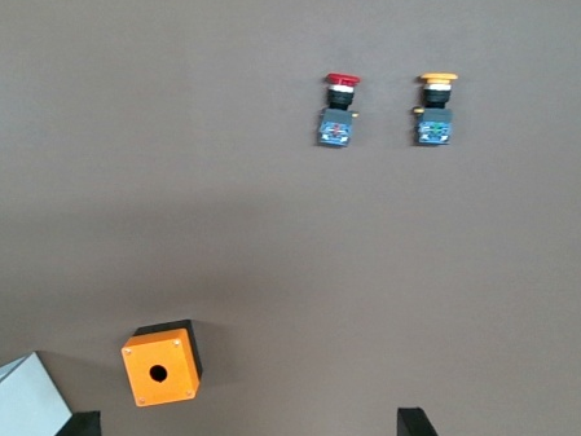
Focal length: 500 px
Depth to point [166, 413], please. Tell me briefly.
Along the camera's viewing axis, point [166, 413] is 0.66 metres out.
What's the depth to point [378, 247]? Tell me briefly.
Point [378, 247] lies at roughly 0.61 metres from the camera.
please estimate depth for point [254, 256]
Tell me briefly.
In this image, the depth of point [254, 256] is roughly 0.62 metres.
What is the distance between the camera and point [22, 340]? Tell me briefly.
The distance between the lens and point [22, 340] is 0.64 metres.
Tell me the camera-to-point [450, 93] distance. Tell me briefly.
The z-distance from the camera to point [450, 93] is 0.58 metres.
